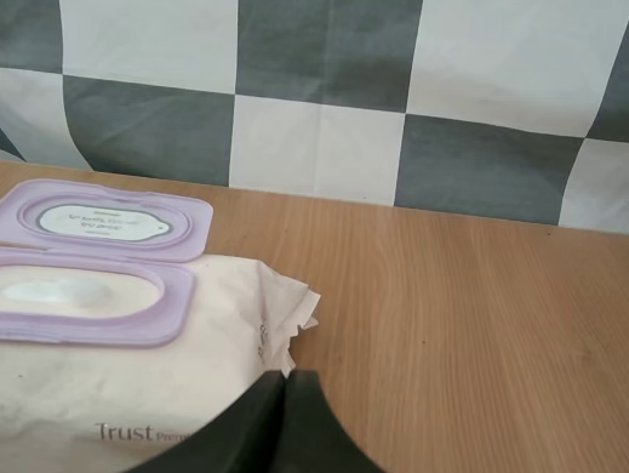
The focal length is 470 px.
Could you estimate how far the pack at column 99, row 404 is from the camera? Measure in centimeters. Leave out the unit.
17.4

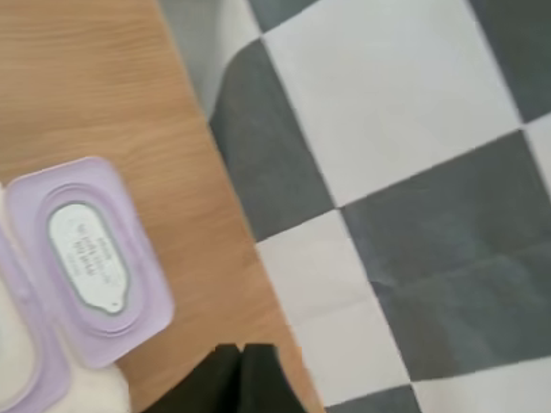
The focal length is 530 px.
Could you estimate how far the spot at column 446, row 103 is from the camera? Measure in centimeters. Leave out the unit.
37.3

